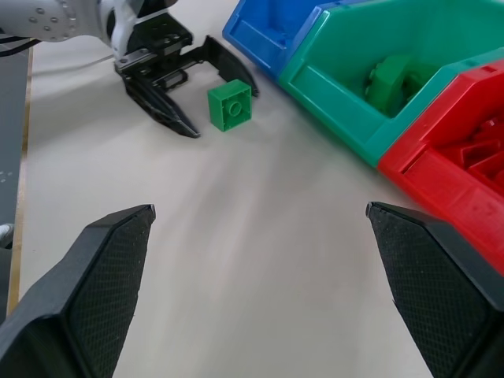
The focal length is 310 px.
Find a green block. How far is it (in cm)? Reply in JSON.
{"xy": [230, 100], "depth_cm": 25.6}
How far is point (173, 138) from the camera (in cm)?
27.7
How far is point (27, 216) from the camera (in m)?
0.220
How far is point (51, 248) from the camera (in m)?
0.202
